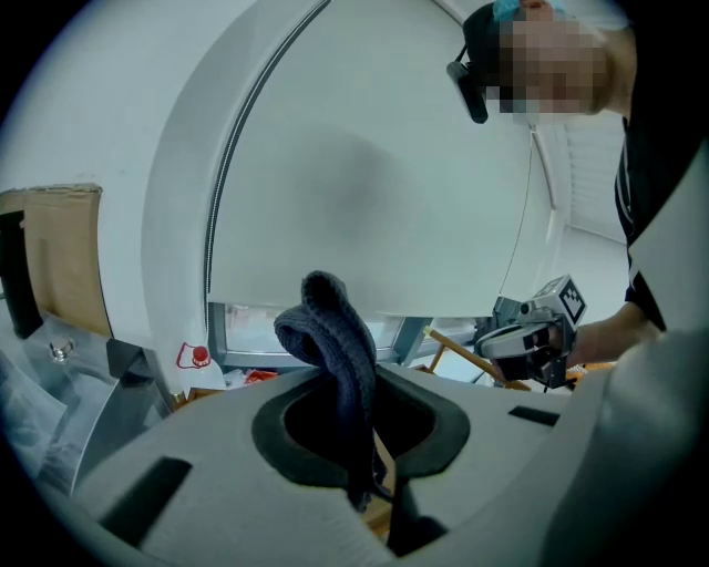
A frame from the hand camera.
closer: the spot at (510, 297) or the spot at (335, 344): the spot at (335, 344)
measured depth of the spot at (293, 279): 44.0 centimeters
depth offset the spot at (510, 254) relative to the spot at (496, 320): -22.2 centimeters
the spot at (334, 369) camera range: 7.8 centimeters
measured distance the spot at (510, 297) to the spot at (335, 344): 197.4 centimeters
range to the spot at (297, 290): 45.5 centimeters
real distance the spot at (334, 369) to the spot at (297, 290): 40.5 centimeters
